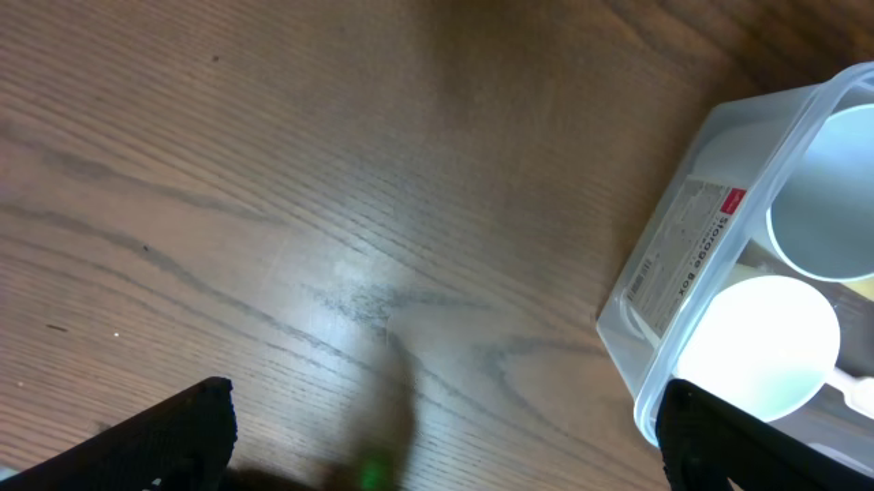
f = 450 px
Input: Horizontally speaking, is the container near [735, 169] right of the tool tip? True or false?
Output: true
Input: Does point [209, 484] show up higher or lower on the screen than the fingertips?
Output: lower
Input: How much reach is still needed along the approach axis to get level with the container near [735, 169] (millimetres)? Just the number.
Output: 132
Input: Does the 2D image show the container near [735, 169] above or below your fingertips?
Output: above
